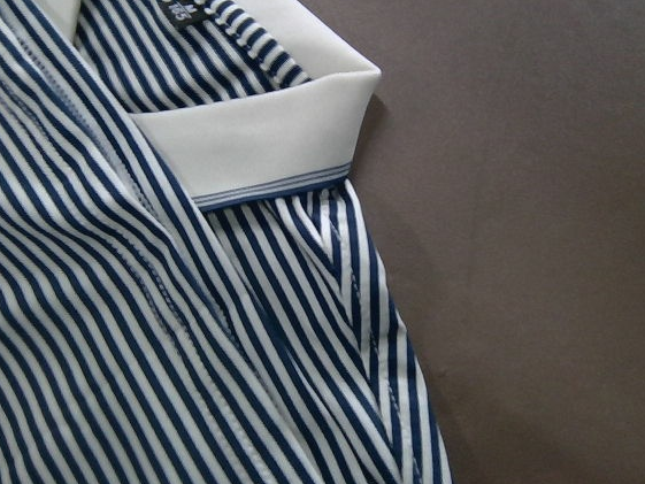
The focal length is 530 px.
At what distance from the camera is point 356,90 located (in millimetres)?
191

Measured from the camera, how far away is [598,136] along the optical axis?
0.188 meters

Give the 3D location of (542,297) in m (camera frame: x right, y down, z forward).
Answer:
(0.074, 0.018, 0.179)

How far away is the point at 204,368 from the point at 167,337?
0.017 m

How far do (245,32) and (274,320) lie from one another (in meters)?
0.109

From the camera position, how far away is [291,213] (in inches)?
7.36

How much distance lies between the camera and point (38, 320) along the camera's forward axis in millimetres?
190

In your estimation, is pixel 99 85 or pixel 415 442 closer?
pixel 415 442

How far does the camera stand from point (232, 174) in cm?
19.2

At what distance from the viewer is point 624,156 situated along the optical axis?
186 mm

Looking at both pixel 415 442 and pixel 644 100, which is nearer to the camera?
pixel 415 442

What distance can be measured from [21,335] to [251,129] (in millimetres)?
110

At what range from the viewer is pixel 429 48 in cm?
20.1

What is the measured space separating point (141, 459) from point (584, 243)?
165mm

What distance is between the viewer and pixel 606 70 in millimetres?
193

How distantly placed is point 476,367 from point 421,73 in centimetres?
10.9

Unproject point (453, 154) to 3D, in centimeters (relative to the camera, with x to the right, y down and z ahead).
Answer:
(4.8, -3.2, 19.2)

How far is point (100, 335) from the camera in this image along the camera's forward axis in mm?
186

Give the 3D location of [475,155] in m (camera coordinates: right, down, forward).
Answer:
(0.055, -0.031, 0.191)

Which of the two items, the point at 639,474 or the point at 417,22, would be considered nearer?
the point at 639,474
